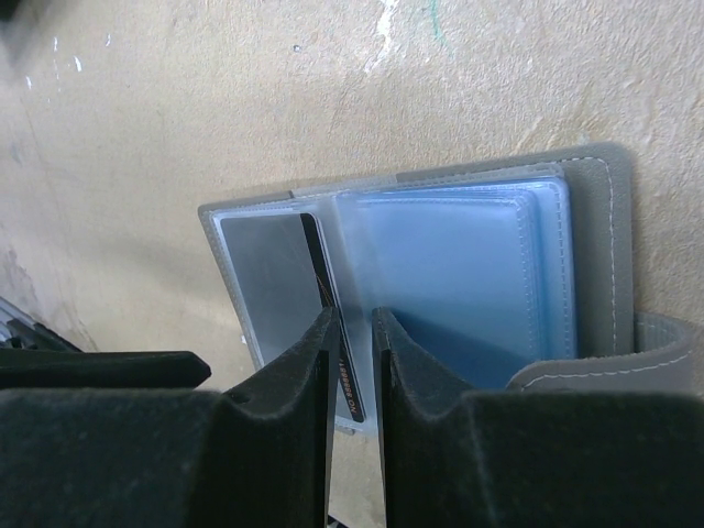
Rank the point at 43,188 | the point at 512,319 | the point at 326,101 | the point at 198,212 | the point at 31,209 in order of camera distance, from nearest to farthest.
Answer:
1. the point at 512,319
2. the point at 326,101
3. the point at 198,212
4. the point at 43,188
5. the point at 31,209

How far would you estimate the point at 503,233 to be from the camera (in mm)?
104

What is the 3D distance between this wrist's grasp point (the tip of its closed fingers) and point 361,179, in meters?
0.046

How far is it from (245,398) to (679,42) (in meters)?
0.105

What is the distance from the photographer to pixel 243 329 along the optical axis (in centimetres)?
19.8

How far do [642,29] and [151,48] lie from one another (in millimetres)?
178

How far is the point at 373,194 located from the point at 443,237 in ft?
0.087

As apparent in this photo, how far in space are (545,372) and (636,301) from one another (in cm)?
3.5

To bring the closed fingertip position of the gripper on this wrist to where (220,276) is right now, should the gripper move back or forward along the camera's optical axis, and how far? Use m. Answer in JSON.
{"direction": "forward", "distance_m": 0.060}

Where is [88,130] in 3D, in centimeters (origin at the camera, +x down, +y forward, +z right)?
(-7.8, 23.8, -15.1)

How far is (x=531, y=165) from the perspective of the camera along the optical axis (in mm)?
106

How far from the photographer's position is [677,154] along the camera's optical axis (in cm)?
8.9

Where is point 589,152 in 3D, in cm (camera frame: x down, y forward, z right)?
(-2.7, 9.8, 5.3)

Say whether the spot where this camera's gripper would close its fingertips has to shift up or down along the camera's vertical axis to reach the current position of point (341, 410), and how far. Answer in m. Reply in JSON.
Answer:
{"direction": "down", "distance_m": 0.040}

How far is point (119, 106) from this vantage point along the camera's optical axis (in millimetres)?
209

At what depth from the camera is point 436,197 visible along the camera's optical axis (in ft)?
0.370

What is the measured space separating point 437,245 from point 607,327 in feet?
0.152

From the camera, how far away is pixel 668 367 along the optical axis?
0.282 ft

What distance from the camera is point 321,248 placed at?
0.481 ft

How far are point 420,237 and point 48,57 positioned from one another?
9.63 inches

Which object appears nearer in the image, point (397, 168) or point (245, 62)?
point (397, 168)

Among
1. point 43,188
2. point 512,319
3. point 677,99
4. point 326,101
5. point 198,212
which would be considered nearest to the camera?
point 677,99

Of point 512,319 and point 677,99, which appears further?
point 512,319

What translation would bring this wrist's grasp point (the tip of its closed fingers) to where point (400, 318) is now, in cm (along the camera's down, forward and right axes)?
(0.0, -1.2, 1.4)

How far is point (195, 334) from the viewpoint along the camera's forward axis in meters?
0.249

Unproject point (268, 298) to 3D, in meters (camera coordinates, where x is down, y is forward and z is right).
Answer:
(0.012, 0.175, -0.037)

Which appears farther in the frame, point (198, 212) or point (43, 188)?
point (43, 188)
